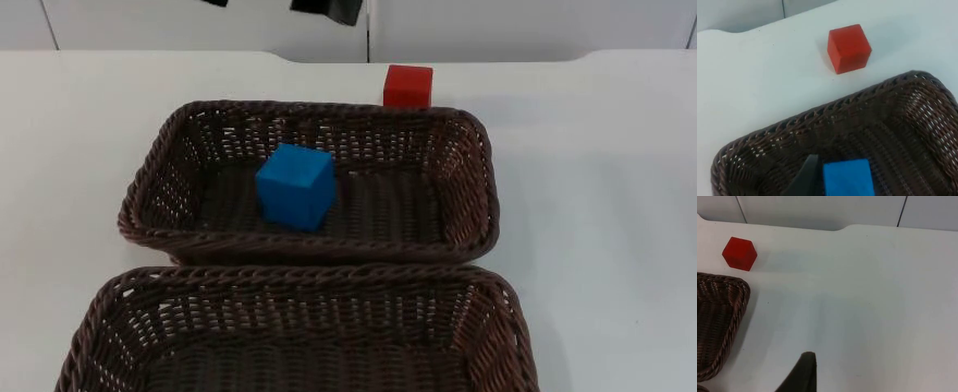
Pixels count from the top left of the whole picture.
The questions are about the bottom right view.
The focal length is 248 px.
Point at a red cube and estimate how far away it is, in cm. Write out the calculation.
Location: (739, 253)
Edge pixels: (736, 268), (743, 239)
Apparent size = sqrt((743 - 736)^2 + (268 - 239)^2) = 30 px
True size ≈ 6.6 cm
Depth = focal length * true size / apparent size = 248 * 6.6 / 30 = 54.6 cm
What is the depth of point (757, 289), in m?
0.541
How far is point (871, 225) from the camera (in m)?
0.625
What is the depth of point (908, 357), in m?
0.462
